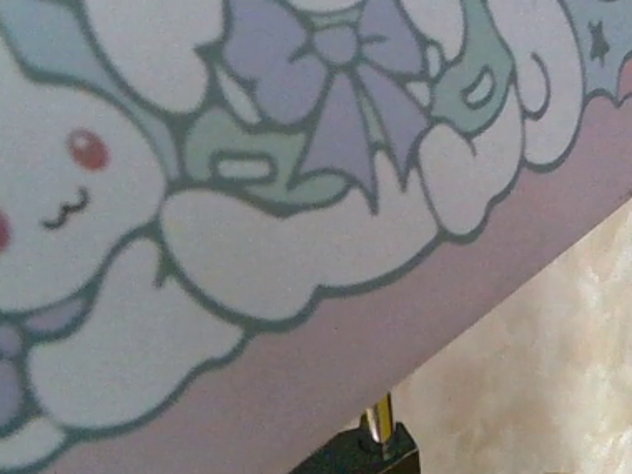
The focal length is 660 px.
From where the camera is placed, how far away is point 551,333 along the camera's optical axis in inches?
9.12

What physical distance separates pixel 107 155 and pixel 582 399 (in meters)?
0.253

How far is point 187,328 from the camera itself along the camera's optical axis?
44 mm

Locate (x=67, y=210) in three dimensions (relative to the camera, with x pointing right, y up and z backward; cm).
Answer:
(-1.5, 0.2, -4.0)

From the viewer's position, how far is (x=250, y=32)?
4.6cm

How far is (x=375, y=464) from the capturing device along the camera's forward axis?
3.33 inches

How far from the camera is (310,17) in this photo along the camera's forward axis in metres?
0.049

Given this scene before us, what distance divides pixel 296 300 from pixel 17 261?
1.9 centimetres

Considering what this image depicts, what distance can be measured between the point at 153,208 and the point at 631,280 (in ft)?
0.937

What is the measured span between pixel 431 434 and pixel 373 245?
143mm

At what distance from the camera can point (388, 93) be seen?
0.054m

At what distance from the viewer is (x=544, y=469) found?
23.0 cm

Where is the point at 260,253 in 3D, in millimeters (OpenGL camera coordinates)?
(-4, -1, -47)

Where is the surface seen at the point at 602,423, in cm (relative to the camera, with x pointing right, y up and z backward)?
(12.2, -7.9, -26.6)

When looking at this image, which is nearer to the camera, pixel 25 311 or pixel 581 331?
pixel 25 311

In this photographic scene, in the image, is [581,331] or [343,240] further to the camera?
[581,331]

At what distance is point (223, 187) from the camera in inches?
1.79

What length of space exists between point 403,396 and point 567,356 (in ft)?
0.327

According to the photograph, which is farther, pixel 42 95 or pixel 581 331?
pixel 581 331

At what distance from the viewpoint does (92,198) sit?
4.0 cm
